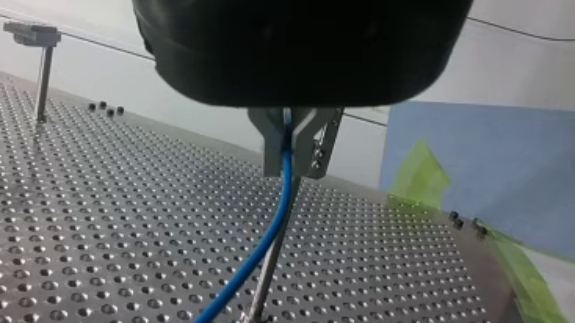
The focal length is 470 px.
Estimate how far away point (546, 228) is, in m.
0.77
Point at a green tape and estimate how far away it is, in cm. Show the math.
Position in the image: (422, 182)
Edges: (401, 165), (448, 183)
Span in pixels = sqrt((448 - 401)^2 + (183 - 165)^2) = 50 px
Actual span ≈ 6.7 cm
Depth = focal length * actual span / span in pixels = 470 * 6.7 / 50 = 63.0 cm
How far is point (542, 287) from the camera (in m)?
0.48
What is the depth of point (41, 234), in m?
0.34
